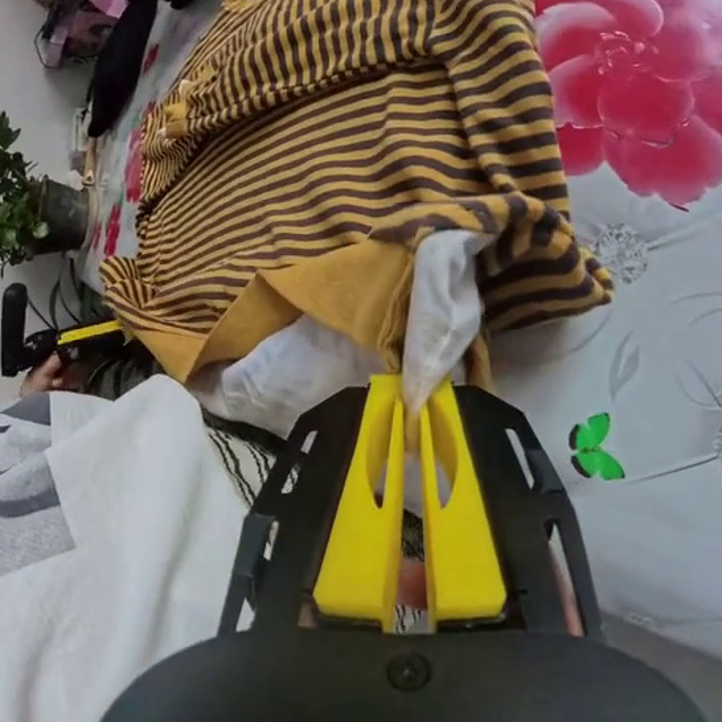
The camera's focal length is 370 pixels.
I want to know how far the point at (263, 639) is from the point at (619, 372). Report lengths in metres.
0.227

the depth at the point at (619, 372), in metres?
0.189

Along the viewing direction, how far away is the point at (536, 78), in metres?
0.171

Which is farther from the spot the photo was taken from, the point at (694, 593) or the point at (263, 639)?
point at (694, 593)

